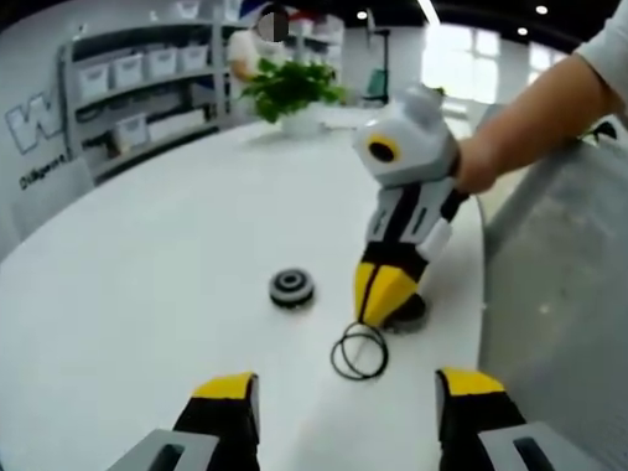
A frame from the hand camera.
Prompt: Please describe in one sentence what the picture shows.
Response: A person's arm extends over a white table holding a grey, black and yellow gripper device near thin black loops and dark round objects, with a leafy green plant and shelves of white bins in the background.

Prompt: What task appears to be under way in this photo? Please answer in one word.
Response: Grasping

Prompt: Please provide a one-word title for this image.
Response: Robotics

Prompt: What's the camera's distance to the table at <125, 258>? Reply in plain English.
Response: Its depth is about 33.0 centimeters.

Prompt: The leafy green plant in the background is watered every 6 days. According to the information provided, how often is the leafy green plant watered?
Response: The plant is watered every 6 days.

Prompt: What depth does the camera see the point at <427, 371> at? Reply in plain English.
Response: Looks like 16.7 centimeters.

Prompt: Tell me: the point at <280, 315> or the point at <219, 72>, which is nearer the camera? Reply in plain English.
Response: The point at <280, 315> is nearer.

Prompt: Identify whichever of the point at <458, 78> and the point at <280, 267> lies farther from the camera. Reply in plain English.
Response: That's the point at <458, 78>.

